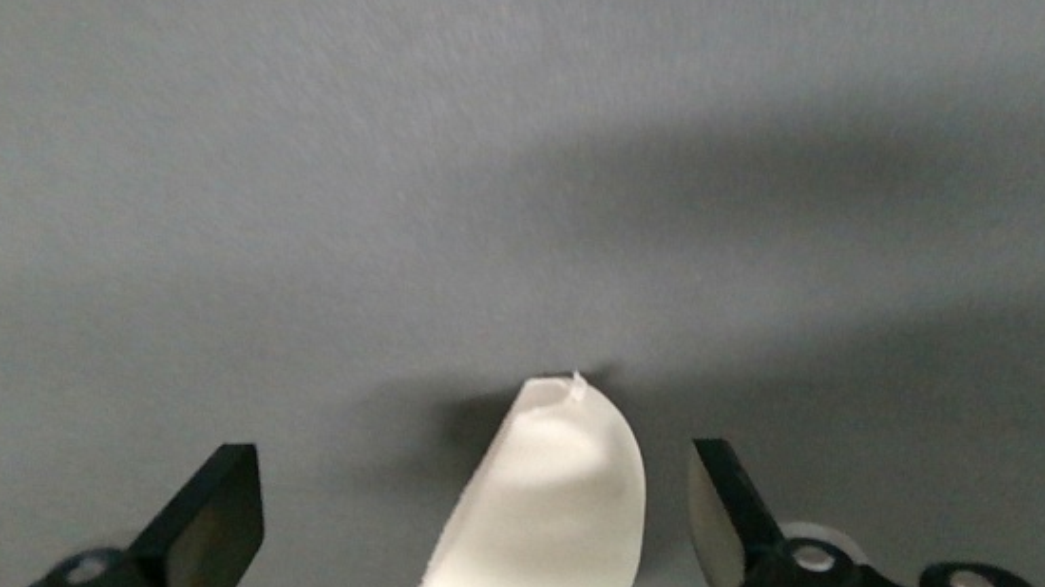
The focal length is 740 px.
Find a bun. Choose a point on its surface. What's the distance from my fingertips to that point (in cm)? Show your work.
Where the fingertips would meet: at (478, 489), depth ≈ 16.4 cm
Bun: at (542, 523), depth ≈ 16.7 cm
Forward = object depth - fingertip depth = 16.7 - 16.4 = 0.3 cm
Right of the fingertips ≈ 1.4 cm
Down from the fingertips ≈ 0.9 cm
Total distance = √(forward² + right² + down²) = √(0.3² + 1.4² + 0.9²) = 1.7 cm
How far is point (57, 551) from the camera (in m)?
0.21
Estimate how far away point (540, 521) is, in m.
0.17
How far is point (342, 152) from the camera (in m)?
0.18
